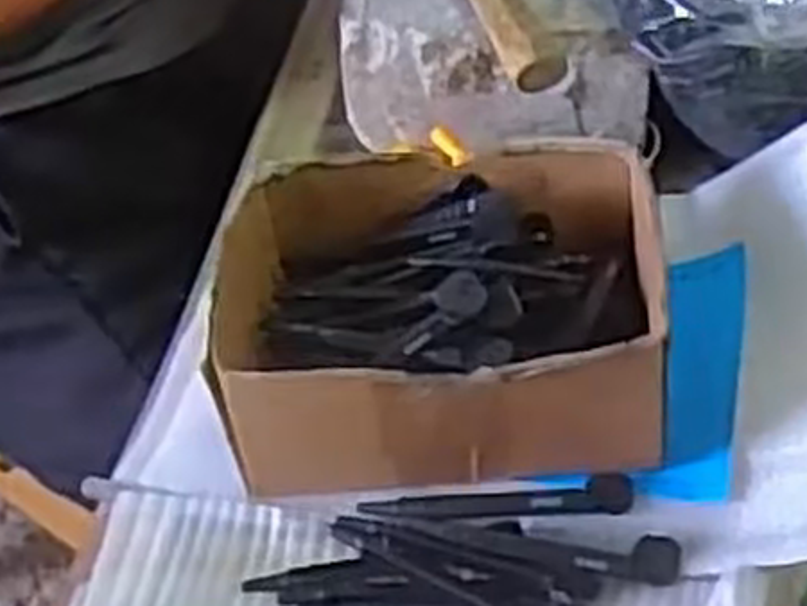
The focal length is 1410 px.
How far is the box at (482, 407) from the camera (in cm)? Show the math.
Opposite edges: (210, 325), (669, 325)
Real size ~ 17.9 cm
Size in pixels = 669 - 210 = 459 px
Distance from the camera = focal length * real size / size in pixels = 1410 * 17.9 / 459 = 55.0 cm
